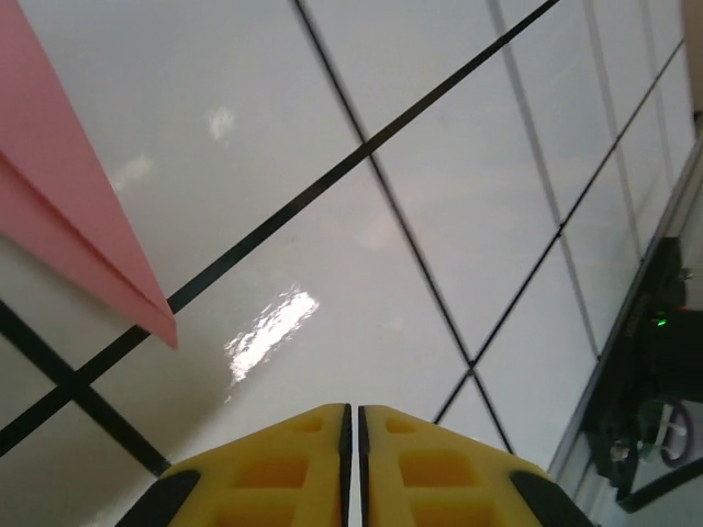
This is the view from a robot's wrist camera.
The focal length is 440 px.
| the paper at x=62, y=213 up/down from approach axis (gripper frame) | Up 4.4 cm. |
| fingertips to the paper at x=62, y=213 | 7.4 cm. |
